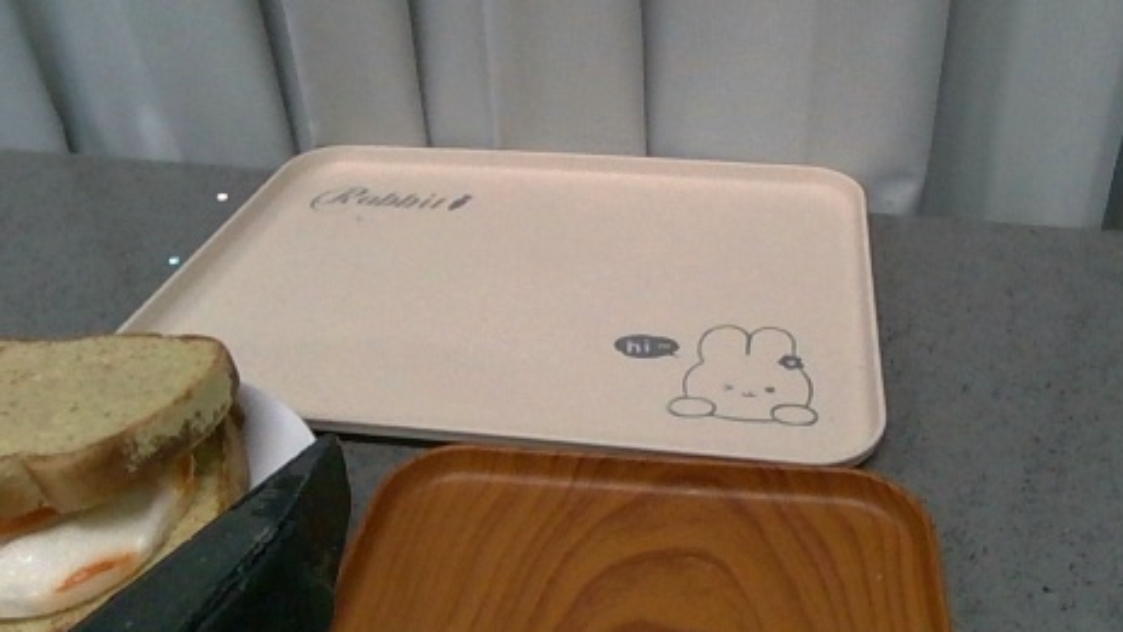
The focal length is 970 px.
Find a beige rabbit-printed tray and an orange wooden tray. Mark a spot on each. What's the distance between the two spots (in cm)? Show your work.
Beige rabbit-printed tray: at (671, 306), depth ≈ 51.0 cm
Orange wooden tray: at (574, 630), depth ≈ 34.2 cm
Offset in the image plane ≈ 11.1 cm
Depth offset = 51.0 - 34.2 = 16.8 cm
Total distance = sqrt(offset in the image plane^2 + depth offset^2) = sqrt(11.1^2 + 16.8^2) = 20.1 cm
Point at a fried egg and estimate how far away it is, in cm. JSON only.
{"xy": [30, 565], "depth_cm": 29.6}
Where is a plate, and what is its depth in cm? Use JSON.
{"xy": [277, 437], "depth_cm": 37.4}
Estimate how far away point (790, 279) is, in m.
0.529
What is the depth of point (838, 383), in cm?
45.5
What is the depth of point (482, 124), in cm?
63.2
